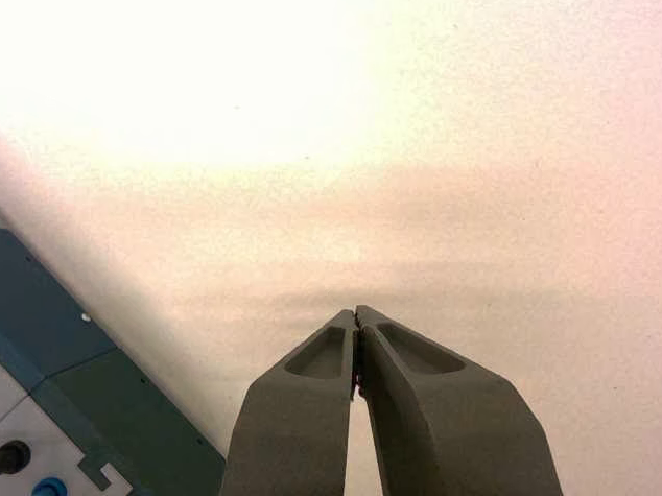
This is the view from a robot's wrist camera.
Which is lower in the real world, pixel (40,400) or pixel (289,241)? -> Of pixel (40,400) and pixel (289,241), pixel (289,241) is lower.
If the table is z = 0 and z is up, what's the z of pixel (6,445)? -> Relative to the table, the height of pixel (6,445) is 88 mm.
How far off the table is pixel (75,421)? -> Pixel (75,421) is 83 mm above the table.
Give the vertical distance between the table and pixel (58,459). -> Measured up from the table, pixel (58,459) is at 85 mm.
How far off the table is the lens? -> The lens's height over the table is 282 mm.
